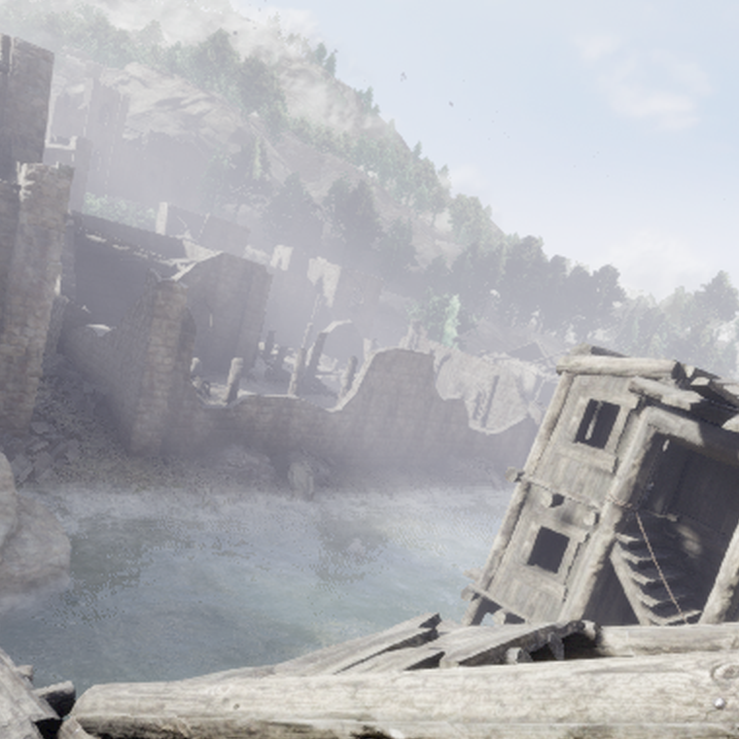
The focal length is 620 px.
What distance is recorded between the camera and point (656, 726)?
6.46 ft

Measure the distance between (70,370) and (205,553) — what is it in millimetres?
13639

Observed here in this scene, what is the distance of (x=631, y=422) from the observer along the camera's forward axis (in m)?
11.7

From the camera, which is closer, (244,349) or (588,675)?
(588,675)

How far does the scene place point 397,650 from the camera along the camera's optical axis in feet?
18.4

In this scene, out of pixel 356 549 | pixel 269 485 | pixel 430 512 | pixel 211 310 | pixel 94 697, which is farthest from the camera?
pixel 211 310

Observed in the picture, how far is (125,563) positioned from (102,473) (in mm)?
5372

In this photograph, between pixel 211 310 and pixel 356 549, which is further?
pixel 211 310

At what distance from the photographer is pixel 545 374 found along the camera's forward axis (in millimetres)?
72994

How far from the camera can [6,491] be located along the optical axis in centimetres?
1680

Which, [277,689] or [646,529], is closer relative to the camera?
[277,689]

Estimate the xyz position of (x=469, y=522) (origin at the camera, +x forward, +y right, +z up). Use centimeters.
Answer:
(3322, 555, -851)

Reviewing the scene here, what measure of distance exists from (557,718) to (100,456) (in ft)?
82.9

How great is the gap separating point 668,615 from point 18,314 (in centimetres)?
2119

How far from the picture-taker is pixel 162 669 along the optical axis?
14.9 meters

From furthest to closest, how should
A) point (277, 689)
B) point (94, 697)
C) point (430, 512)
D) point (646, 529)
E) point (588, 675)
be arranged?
point (430, 512), point (646, 529), point (94, 697), point (277, 689), point (588, 675)

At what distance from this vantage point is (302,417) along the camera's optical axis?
3100 cm

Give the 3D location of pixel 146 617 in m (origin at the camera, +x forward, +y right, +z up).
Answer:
(16.92, -6.13, -6.93)

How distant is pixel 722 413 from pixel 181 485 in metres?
20.6

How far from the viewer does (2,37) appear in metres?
24.1

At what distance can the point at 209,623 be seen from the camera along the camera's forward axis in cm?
1748

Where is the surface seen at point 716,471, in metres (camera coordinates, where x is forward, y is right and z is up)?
(12.13, 7.07, -2.11)

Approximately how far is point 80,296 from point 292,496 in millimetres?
23513
